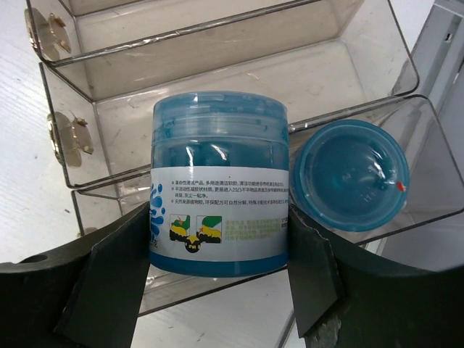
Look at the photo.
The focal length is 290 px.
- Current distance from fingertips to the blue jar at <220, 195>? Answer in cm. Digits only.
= 4.5
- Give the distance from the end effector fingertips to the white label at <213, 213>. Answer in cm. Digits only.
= 4.5
